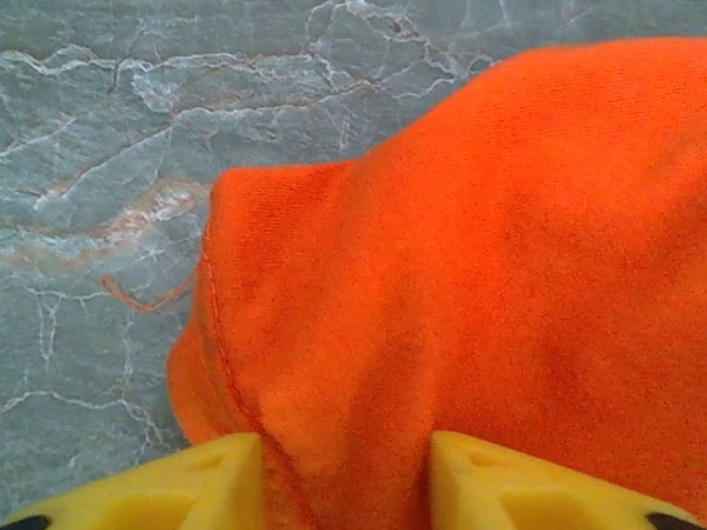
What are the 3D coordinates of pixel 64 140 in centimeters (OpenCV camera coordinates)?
(-5.8, -2.5, 10.6)

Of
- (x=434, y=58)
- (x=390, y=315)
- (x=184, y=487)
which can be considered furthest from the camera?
(x=434, y=58)

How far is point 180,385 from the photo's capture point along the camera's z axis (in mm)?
103

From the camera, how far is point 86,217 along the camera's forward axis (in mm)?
106

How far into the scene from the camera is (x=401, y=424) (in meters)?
0.09

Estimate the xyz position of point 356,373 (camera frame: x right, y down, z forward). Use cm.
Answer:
(0.1, 1.8, 9.1)

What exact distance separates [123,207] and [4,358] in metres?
0.04

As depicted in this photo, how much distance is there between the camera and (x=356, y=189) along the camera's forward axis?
0.327 ft

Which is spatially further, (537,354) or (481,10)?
(481,10)

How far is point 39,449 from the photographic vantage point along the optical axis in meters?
0.10

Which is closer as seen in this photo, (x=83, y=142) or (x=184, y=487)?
(x=184, y=487)

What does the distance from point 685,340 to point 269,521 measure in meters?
0.08

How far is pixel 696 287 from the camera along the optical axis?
10.1cm

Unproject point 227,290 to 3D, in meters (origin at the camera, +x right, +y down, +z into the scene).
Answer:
(-0.023, 0.005, 0.098)

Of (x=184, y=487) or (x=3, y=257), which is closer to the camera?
(x=184, y=487)

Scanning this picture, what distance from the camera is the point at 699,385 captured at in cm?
9.8

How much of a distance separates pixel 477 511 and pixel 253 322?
49 mm

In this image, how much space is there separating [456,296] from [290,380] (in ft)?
0.11

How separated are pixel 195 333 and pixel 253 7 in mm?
69

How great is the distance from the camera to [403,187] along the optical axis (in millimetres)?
97

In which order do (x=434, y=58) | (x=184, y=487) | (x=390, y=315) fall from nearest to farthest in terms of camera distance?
(x=184, y=487)
(x=390, y=315)
(x=434, y=58)

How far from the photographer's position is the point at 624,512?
65mm

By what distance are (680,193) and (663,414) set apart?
0.04 metres
